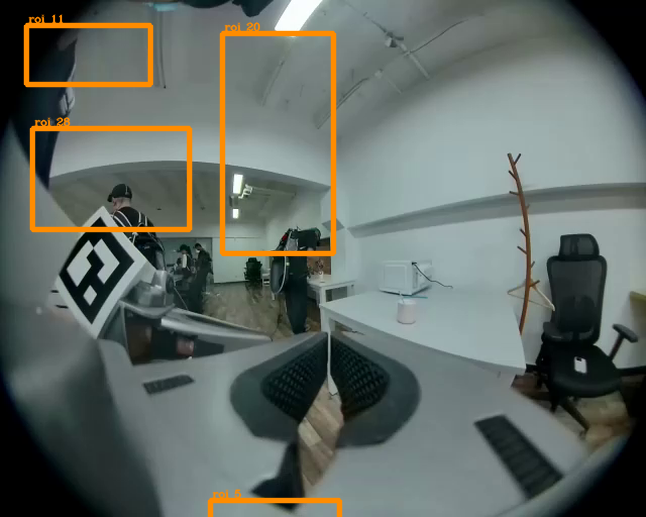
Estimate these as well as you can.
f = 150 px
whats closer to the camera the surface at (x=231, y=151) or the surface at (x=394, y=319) the surface at (x=394, y=319)
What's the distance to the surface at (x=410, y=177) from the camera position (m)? 1.36 meters
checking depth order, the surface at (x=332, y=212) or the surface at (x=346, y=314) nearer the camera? the surface at (x=346, y=314)
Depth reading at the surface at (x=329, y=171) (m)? 2.18 meters
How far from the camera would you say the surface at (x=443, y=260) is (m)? 1.25 meters
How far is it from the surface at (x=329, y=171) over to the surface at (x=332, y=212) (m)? 0.68 meters
